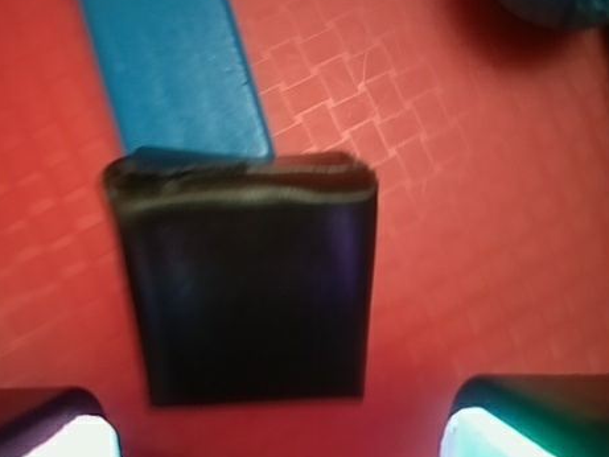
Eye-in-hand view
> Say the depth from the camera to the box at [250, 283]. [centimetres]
7.3 cm
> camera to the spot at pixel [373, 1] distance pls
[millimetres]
110 mm
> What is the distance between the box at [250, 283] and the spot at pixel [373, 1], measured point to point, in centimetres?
7.9 cm
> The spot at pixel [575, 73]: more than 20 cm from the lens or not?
nope
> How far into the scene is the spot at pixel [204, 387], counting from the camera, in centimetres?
7.9 cm
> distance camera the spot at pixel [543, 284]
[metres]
0.113 m
